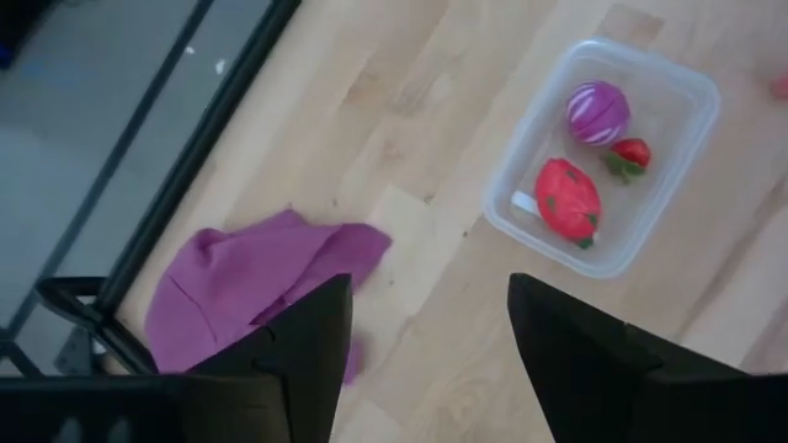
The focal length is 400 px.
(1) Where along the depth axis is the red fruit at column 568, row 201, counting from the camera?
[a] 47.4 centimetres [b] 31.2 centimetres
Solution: b
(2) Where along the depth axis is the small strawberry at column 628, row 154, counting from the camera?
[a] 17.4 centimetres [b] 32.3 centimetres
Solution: b
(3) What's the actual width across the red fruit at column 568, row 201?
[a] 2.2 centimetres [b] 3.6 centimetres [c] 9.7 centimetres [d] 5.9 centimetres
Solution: d
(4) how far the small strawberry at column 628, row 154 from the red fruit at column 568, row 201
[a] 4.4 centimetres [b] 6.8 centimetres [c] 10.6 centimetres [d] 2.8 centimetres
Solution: b
